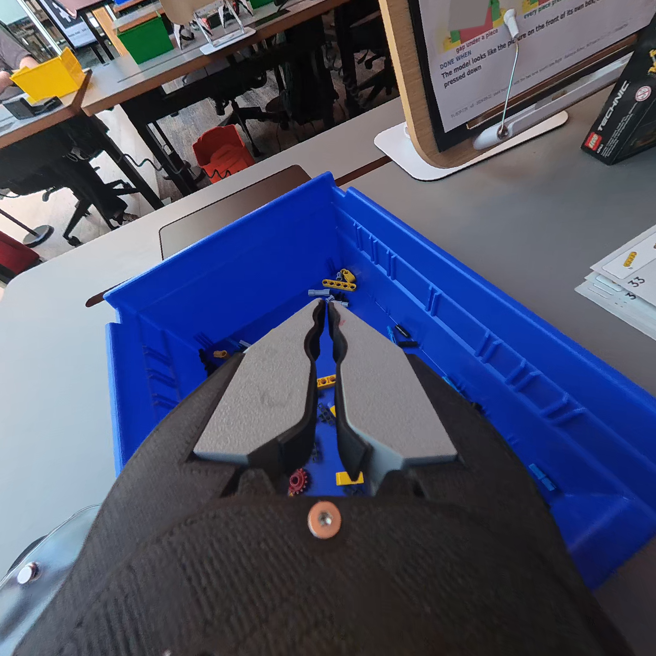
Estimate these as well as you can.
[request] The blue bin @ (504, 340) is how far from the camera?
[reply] 15.5 cm.
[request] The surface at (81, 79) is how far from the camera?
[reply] 124.8 cm.
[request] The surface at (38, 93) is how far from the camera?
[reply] 114.0 cm.
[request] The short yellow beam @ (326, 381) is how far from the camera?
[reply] 24.2 cm.
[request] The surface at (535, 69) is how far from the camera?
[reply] 26.9 cm.
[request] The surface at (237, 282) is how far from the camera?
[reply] 26.5 cm.
